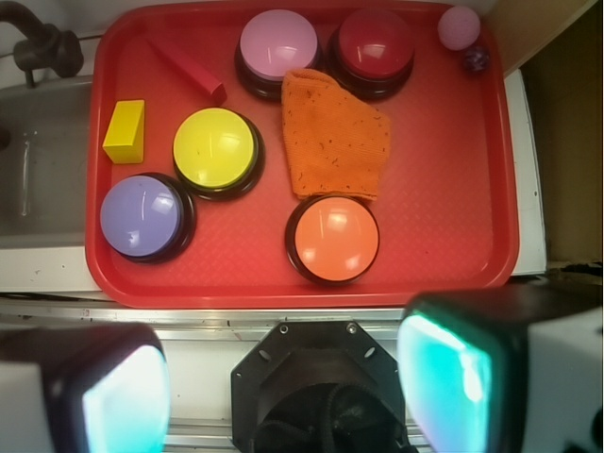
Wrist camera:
Let me know the depth of the block seen at 186,64. [centimetres]
about 29.5 cm

How far is the block seen at 186,64 located from point 534,250 in centimetres?
about 39.7 cm

Is it more than 40 cm from the camera to point 197,264?
no

